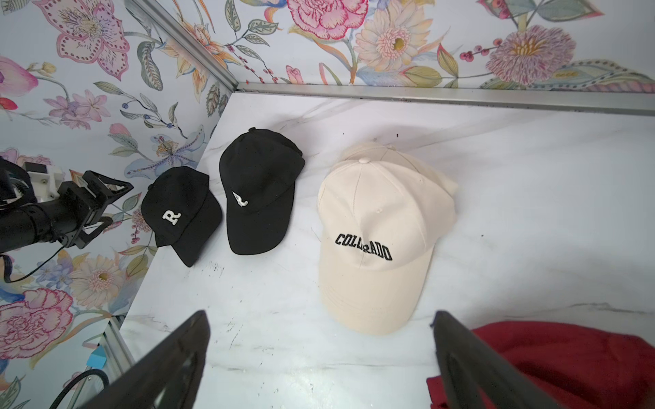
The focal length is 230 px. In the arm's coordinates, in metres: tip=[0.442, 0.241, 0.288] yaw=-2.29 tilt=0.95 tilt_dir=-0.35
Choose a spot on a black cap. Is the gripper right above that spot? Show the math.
Black cap: at (262, 162)
Going straight down, the gripper lands at: (406, 309)
Offset right in the image: about -0.208 m
Offset up in the image: about 0.222 m
Image right, in the arm's axes = (cos(yaw), sin(yaw)) = (cos(-2.29), sin(-2.29)) = (-0.659, -0.752)
Image up, in the arm's axes = (-sin(yaw), cos(yaw)) = (0.752, -0.659)
Move = offset right * image right + offset up * image up = -0.208 * (-0.659, -0.752) + 0.222 * (0.752, -0.659) = (0.304, 0.010) m
Target = tip + move = (0.442, 0.241) + (0.304, 0.010) = (0.746, 0.251) m
Distance to move = sqrt(0.304^2 + 0.010^2) = 0.304 m
Lined up (within 0.02 m)? 0.304 >= 0.02, so no
